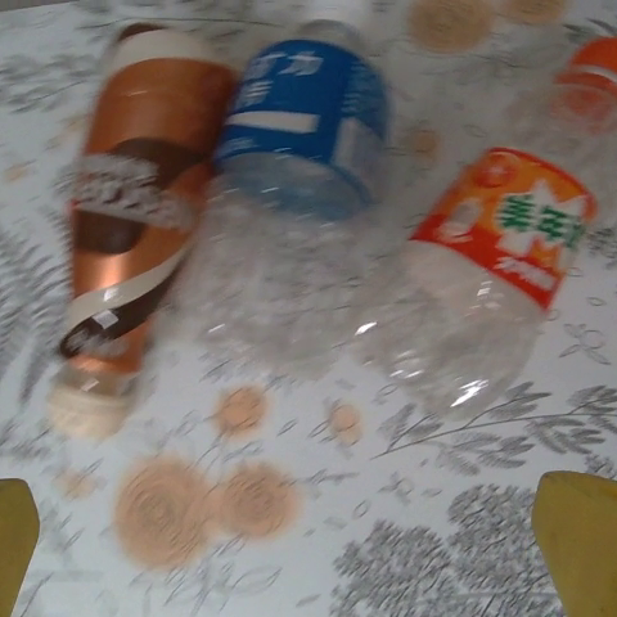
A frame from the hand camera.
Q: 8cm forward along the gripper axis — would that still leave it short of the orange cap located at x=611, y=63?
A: yes
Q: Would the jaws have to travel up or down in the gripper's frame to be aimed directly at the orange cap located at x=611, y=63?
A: up
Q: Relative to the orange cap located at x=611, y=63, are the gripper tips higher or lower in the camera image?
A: lower
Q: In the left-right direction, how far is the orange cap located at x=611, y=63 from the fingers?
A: 12.5cm right
